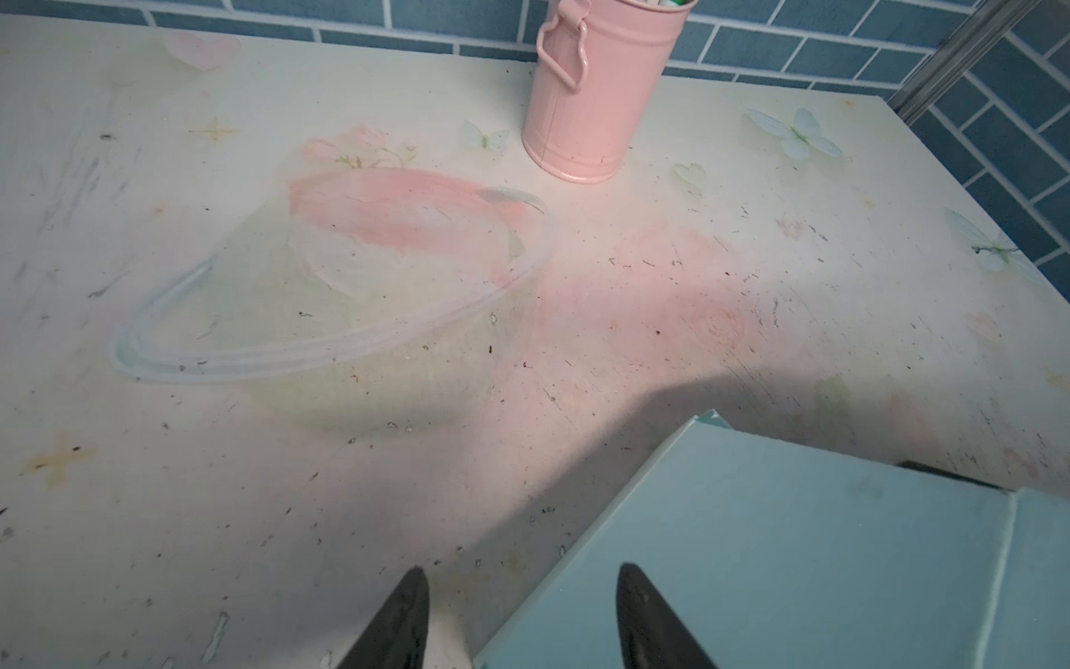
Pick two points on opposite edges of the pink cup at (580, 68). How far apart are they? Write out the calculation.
Real size: about 8.7 cm
Opposite edges: (536, 48), (648, 99)
Size in pixels = sqrt((648 - 536)^2 + (99 - 48)^2) = 123 px
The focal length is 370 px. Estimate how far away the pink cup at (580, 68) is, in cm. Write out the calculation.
Depth = focal length * real size / size in pixels = 370 * 8.7 / 123 = 26.2 cm
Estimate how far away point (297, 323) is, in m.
0.223
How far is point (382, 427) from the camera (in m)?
0.206
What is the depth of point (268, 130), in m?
0.284
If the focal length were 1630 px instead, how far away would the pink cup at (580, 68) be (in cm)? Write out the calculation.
Depth = focal length * real size / size in pixels = 1630 * 8.7 / 123 = 115.3 cm
